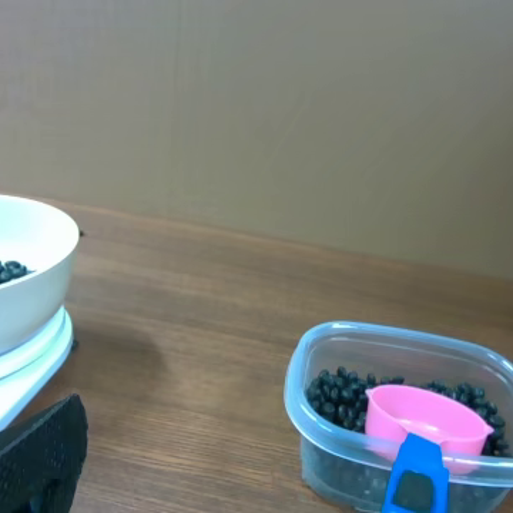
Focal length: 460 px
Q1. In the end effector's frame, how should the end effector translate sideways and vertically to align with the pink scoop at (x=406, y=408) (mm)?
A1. right: 63 mm, down: 153 mm

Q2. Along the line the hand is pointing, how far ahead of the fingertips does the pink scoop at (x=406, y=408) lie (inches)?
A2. 6.7 in

